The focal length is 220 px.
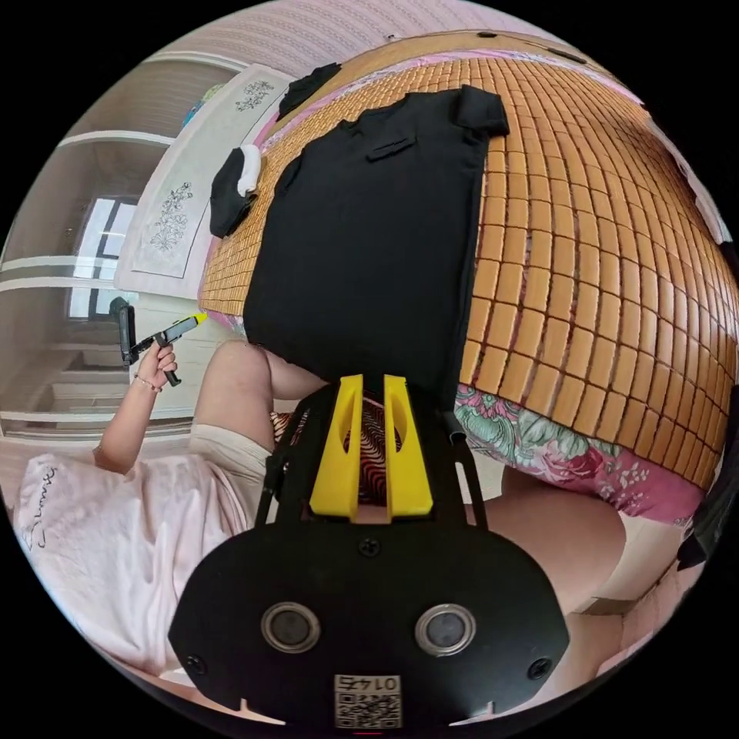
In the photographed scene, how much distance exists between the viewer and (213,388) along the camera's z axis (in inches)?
14.07

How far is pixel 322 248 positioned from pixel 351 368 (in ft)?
0.541

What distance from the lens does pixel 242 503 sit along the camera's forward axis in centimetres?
24.2

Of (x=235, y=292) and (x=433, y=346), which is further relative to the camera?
(x=235, y=292)

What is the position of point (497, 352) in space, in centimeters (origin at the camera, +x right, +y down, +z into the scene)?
(9.6, -1.9, 14.8)

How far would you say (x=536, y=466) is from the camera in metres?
0.141

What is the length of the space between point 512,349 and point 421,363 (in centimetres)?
7.5

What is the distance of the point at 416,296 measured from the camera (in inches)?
7.09

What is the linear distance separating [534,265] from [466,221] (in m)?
0.070

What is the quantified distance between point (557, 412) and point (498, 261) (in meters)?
0.127

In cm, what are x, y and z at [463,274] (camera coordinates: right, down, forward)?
(7.4, -8.3, 15.3)

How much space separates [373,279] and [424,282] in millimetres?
56

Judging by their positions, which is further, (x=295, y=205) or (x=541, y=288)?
(x=295, y=205)

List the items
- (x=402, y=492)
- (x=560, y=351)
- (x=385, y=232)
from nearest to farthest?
(x=402, y=492)
(x=560, y=351)
(x=385, y=232)

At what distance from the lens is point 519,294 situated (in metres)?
0.136

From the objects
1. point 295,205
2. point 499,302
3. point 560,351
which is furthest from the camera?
point 295,205

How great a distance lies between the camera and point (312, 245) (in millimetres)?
262

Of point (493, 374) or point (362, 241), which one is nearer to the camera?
point (493, 374)

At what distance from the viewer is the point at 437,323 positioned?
170mm

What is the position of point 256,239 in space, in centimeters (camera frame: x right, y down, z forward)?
(-26.6, -32.1, 39.9)

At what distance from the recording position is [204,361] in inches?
46.16

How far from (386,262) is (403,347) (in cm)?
8.9

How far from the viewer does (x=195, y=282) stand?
838 millimetres
